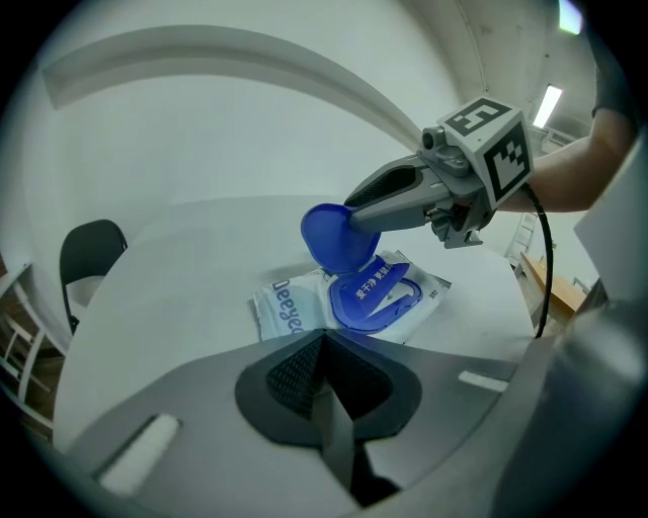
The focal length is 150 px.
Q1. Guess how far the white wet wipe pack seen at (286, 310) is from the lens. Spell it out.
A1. Thirteen centimetres.

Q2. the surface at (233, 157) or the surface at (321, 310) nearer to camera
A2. The surface at (321, 310).

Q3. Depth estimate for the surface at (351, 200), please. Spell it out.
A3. Eighteen centimetres.

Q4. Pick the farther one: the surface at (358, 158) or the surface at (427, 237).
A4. The surface at (358, 158).

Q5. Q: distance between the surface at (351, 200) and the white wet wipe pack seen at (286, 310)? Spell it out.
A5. Fourteen centimetres.

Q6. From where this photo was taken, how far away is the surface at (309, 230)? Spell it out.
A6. Fourteen centimetres.

